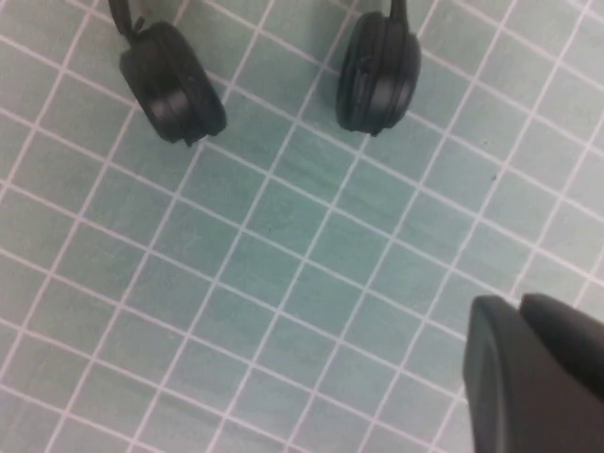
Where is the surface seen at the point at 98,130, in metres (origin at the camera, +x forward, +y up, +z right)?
(0.379, 0.068, -0.129)

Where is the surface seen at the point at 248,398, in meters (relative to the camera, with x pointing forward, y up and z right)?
(0.399, -0.116, -0.032)

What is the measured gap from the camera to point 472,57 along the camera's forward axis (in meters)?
0.409

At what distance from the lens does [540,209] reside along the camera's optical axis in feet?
1.379

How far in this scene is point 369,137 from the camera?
1.320 feet

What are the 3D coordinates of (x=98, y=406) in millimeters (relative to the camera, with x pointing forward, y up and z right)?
(387, -117, -132)

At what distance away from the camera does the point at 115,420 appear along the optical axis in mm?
389

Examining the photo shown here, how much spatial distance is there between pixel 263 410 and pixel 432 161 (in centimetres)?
21.3

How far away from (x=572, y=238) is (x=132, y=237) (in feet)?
1.038

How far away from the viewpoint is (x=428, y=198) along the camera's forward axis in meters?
0.410

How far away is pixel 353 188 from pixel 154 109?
0.151 metres

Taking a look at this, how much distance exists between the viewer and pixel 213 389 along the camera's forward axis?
0.396 meters

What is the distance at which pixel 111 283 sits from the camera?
385mm

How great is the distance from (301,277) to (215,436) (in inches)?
4.91

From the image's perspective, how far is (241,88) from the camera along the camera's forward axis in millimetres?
389

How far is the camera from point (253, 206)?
0.394 m

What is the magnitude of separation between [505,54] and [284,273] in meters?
0.223

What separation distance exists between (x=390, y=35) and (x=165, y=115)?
14.0 cm
